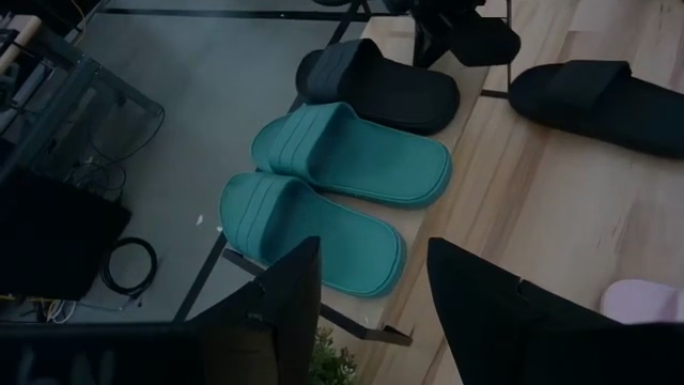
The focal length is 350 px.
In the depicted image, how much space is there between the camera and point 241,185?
1.432 feet

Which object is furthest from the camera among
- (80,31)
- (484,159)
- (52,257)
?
(80,31)

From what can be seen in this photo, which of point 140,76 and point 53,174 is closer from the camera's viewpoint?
point 53,174

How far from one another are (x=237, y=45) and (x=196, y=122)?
2.088 feet

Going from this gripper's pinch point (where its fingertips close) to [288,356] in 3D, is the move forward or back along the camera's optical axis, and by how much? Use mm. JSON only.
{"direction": "back", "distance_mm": 42}

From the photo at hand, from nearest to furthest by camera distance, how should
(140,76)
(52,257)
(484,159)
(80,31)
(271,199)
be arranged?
(271,199)
(484,159)
(52,257)
(140,76)
(80,31)

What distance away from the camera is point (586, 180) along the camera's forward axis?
0.45m

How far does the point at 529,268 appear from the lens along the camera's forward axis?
0.44 metres

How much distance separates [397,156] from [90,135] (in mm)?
2589

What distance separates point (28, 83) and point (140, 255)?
1227mm

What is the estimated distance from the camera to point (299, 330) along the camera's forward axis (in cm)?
7.5

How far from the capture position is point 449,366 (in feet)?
1.41

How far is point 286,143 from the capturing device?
1.384ft

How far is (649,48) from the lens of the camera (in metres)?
0.48

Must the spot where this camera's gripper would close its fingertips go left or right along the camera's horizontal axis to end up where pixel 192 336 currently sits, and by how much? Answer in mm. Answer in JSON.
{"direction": "left", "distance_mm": 26}

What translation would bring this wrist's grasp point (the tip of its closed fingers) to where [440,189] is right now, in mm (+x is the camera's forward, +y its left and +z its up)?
(242, -88, 25)

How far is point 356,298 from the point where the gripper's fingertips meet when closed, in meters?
0.25

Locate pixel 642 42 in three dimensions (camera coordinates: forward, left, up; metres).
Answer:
(0.489, -0.426, 0.219)

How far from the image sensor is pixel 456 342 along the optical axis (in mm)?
85

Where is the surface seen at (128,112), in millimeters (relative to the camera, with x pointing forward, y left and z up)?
(2450, 1541, 592)

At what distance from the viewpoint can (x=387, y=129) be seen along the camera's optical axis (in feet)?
1.31

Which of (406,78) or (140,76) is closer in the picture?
(406,78)

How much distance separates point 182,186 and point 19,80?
112.8 cm

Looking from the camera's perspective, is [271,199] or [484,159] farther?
[484,159]

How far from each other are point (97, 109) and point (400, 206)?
103.56 inches

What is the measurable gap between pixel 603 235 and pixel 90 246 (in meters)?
2.34

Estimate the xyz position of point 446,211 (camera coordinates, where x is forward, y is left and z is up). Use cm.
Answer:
(50.9, -15.0, -2.3)
